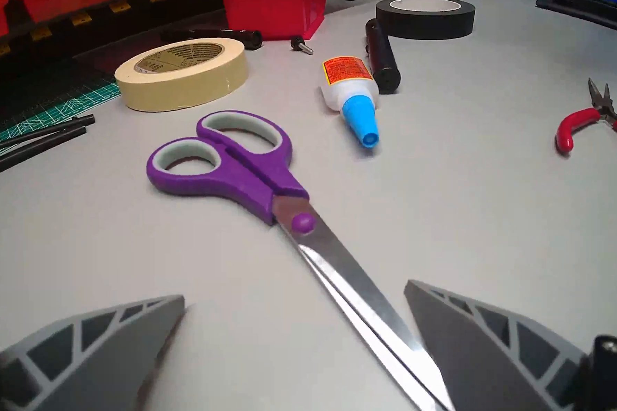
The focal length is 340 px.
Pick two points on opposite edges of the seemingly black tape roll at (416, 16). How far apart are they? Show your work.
True size ≈ 10.5 cm
Edge pixels: (376, 18), (474, 18)
Size in the image = 474 - 376 = 98 px
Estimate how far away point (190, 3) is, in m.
0.55
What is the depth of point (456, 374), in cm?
8.4
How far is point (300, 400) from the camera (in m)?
0.10
